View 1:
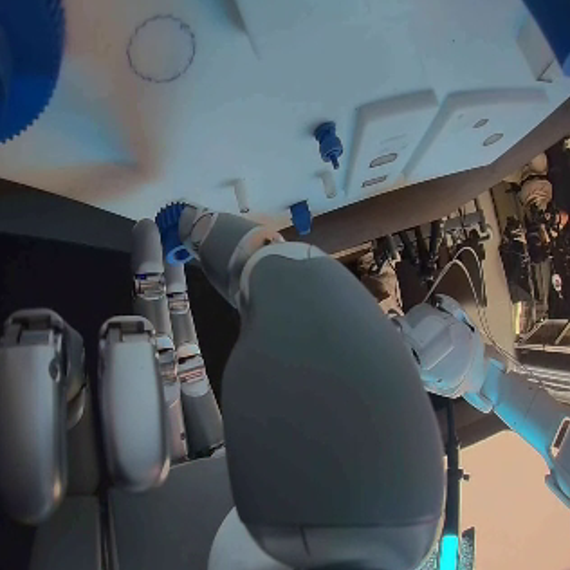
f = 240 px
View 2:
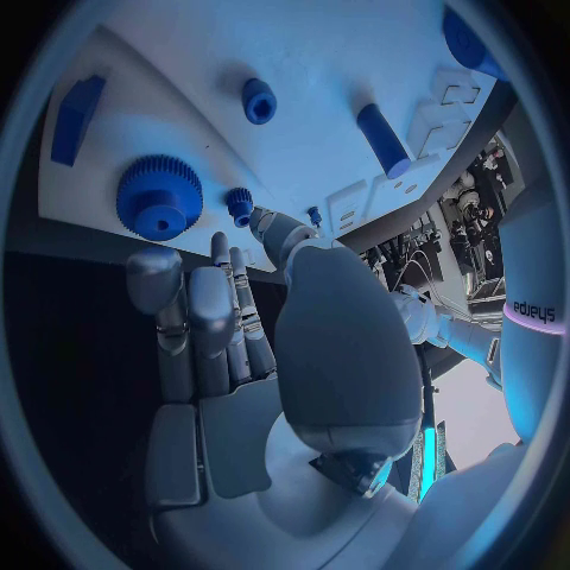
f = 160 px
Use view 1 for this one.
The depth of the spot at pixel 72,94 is 2.2 inches.
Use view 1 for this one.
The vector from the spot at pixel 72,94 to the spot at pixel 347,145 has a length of 6.3 inches.
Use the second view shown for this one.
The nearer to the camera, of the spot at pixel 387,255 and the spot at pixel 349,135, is the spot at pixel 349,135.
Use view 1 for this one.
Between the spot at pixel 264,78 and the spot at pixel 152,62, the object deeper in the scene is the spot at pixel 264,78.
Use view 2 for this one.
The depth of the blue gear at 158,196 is 2.9 inches.
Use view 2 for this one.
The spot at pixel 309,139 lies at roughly 3.4 inches from the camera.
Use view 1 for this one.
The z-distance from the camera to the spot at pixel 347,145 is 6.4 inches.
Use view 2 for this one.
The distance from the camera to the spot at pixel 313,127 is 3.1 inches.
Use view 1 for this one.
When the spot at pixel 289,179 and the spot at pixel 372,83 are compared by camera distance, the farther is the spot at pixel 289,179.
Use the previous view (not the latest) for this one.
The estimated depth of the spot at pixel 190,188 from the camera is 5.9 inches.
